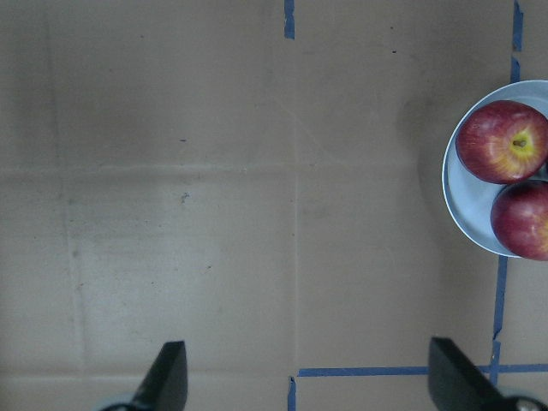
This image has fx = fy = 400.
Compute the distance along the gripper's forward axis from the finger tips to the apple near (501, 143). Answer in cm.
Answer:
The apple near (501, 143) is 21 centimeters ahead.
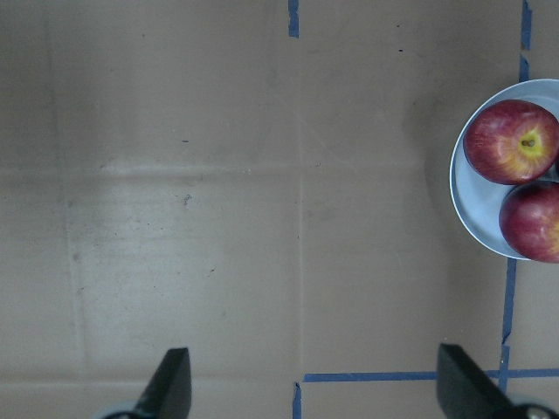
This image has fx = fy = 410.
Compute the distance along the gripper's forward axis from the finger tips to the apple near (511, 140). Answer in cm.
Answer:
The apple near (511, 140) is 21 centimeters ahead.
